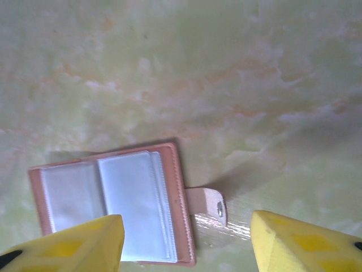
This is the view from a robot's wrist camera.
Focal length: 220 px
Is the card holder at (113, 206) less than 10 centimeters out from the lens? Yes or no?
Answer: no
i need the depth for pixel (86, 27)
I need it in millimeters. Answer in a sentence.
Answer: Relative to the camera, pixel (86, 27) sits at a depth of 210 millimeters.
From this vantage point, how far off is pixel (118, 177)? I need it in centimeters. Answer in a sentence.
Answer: Looking through the camera, pixel (118, 177) is about 20.0 centimeters away.
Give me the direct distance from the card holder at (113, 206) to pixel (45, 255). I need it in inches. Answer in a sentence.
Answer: The straight-line distance between the card holder at (113, 206) and pixel (45, 255) is 5.8 inches.
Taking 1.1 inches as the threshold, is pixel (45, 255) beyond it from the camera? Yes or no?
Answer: yes
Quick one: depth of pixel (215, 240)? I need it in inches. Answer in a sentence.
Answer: From the lens, pixel (215, 240) is about 7.1 inches away.
